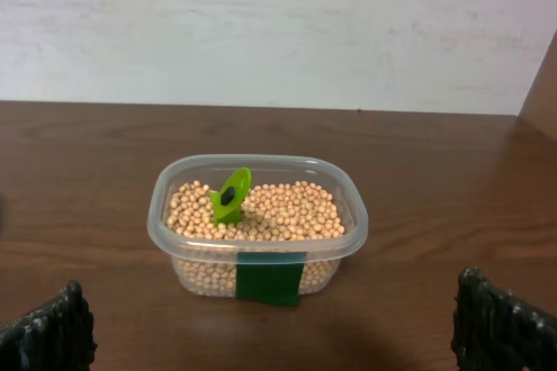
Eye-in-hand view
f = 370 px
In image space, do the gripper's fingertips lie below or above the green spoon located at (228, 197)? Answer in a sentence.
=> In the image, the gripper's fingertips are below the green spoon located at (228, 197).
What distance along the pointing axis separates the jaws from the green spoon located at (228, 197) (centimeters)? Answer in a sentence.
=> The green spoon located at (228, 197) lies ahead of the gripper tips, along the gripper axis, by 13.5 centimeters.
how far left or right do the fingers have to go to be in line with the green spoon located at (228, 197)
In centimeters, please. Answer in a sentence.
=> To line the gripper up with the green spoon located at (228, 197), it needs to move 2.3 centimeters to the left.
